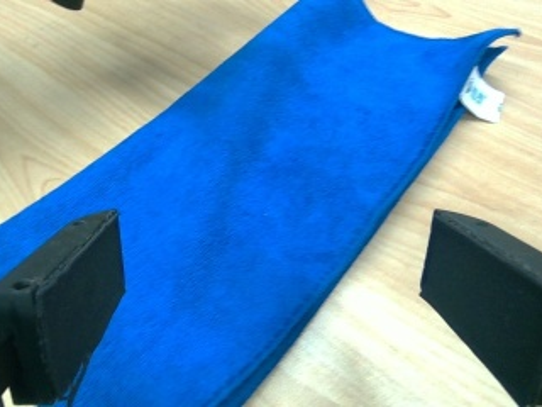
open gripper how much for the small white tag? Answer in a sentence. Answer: I'd put it at 0.03 meters.
